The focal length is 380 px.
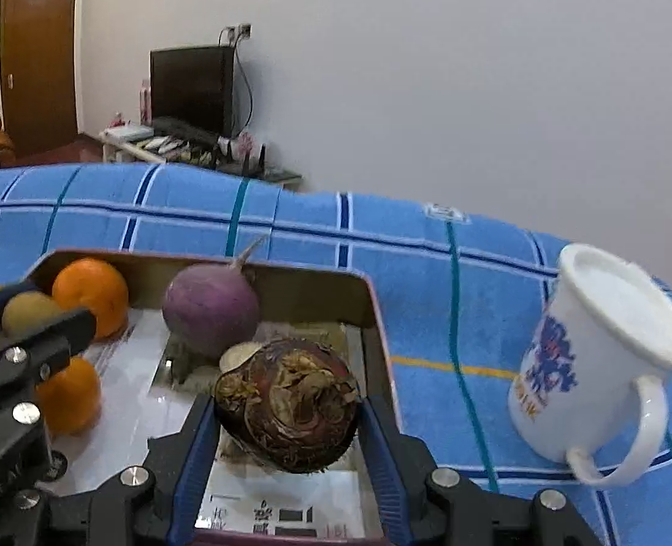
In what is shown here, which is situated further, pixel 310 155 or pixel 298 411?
pixel 310 155

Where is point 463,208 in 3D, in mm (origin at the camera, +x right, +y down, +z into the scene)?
(409, -209, 1148)

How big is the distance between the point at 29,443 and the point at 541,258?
1.039 ft

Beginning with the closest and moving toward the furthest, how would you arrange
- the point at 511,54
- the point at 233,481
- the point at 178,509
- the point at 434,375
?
the point at 178,509 < the point at 233,481 < the point at 434,375 < the point at 511,54

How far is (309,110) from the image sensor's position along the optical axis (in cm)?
141.0

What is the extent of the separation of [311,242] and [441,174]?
40.35 inches

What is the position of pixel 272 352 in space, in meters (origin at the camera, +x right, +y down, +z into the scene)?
(-0.020, 0.025, 0.114)

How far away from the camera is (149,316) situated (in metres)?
0.213

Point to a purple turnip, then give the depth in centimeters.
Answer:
[212,309], 17.1 centimeters

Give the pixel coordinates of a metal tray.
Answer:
(371, 309)

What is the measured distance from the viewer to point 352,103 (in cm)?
127.8

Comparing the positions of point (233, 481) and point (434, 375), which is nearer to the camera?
point (233, 481)

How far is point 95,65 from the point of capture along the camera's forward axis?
2701 mm

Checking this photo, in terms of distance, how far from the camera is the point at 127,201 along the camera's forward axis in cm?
25.0

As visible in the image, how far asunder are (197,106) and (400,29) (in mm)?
1047

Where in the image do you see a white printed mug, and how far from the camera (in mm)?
[595,358], 138 mm

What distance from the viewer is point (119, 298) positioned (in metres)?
0.186

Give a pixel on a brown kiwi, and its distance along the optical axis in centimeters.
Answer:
[28,315], 10.5 centimeters

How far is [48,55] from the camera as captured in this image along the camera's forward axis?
266.0cm

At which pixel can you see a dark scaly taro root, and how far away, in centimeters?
[287,404], 10.0 centimeters

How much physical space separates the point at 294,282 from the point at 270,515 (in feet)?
0.414

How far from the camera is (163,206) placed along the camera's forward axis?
250mm
